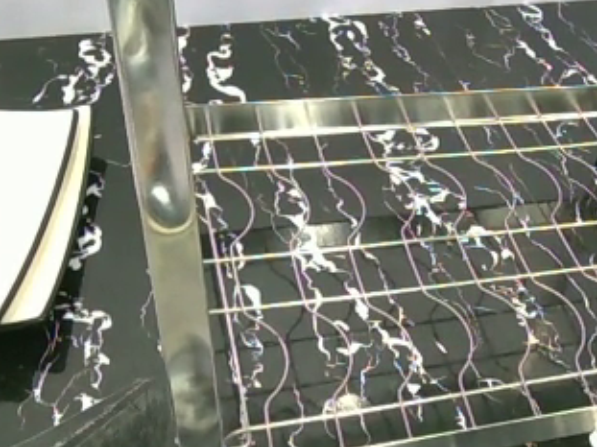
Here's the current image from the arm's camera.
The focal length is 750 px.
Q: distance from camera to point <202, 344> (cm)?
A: ~30.5 centimetres
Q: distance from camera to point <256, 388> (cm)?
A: ~47.3 centimetres
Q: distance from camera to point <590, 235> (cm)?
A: ~58.1 centimetres
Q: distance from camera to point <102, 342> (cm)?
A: ~49.5 centimetres
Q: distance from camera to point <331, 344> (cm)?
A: ~49.8 centimetres
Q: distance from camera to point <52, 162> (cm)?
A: ~57.1 centimetres
